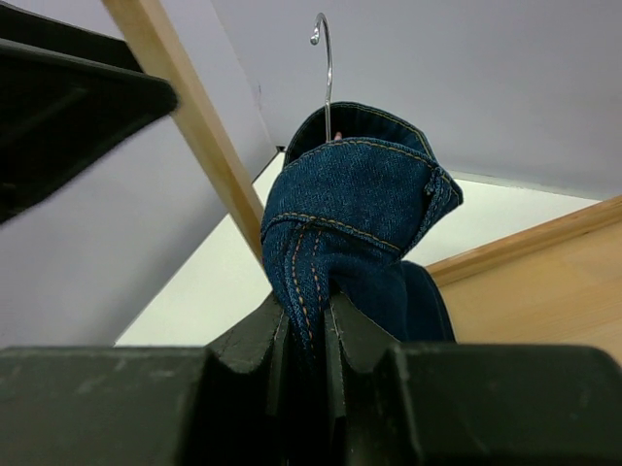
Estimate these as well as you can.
**Estimate the distance from the camera to point (94, 237). (in centimeters) Leave out the unit.**
71.4

**Is point (400, 17) or point (276, 156) the nearer one?**
point (400, 17)

**What's the distance to point (378, 167) from the camera position? (in centimeters) Leave out the unit.**
14.1

**depth of point (318, 79)
(in centimeters) Leave out the unit.**
82.9

**Tell me if point (103, 90) is beyond 22 centimetres from the camera.**
no

**How far back from the lens is point (132, 143)? (in centimeters) Leave out the unit.**
73.2

